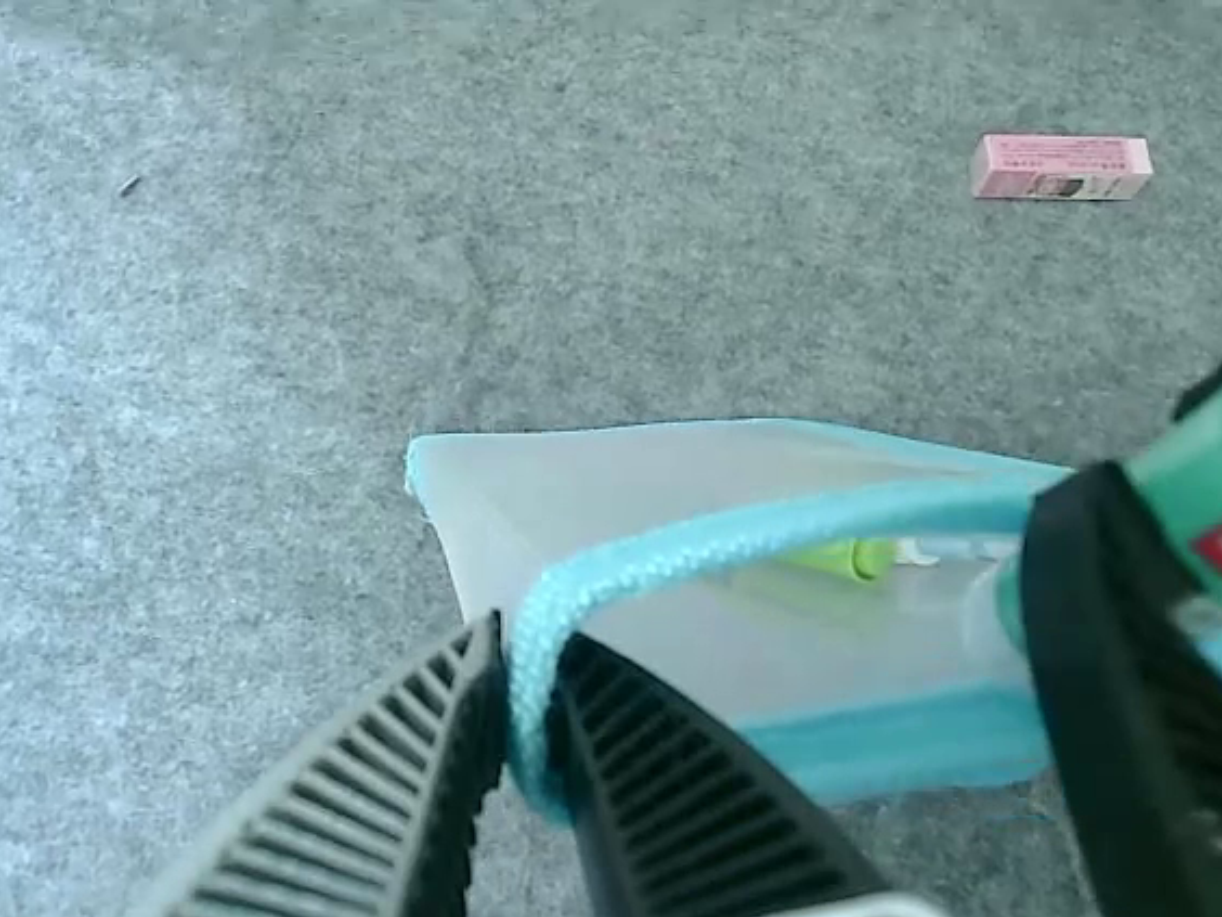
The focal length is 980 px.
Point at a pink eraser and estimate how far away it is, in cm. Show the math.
Location: (1012, 163)
Endpoints: (973, 166), (1151, 166)
Apparent size = 1151 - 973 = 178 px
Actual size ~ 6.0 cm
Depth = focal length * actual size / apparent size = 980 * 6.0 / 178 = 33.0 cm
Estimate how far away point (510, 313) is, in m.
0.32
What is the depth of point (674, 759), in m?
0.10
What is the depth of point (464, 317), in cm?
32.2
